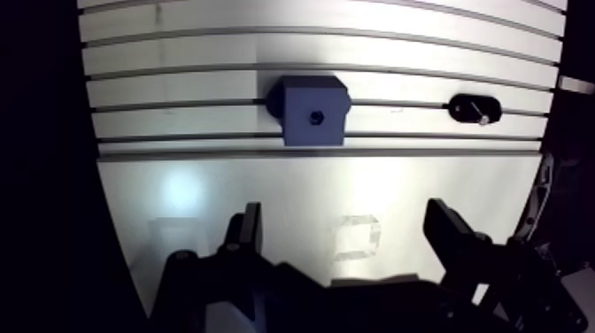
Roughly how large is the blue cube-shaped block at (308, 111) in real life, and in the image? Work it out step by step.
Real size ≈ 9.0 cm
Edge pixels: (308, 76), (308, 145)
Apparent size = 145 - 76 = 69 px
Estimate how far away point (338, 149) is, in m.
0.506
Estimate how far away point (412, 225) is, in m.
0.570
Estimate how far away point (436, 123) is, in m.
0.494
